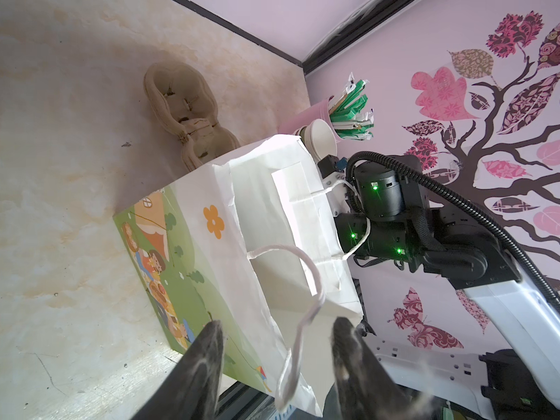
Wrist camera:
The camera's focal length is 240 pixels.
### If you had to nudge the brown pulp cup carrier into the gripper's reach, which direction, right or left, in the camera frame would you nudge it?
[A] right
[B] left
[A] right

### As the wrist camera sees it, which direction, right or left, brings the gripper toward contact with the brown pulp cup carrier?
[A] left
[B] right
[A] left

